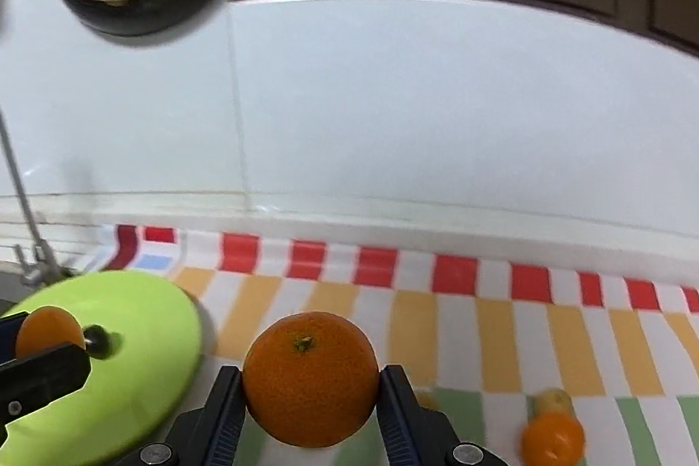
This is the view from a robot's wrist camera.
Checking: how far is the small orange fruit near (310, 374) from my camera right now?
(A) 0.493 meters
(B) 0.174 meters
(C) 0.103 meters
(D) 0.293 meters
(C)
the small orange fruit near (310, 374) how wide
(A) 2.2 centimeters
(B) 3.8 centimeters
(B)
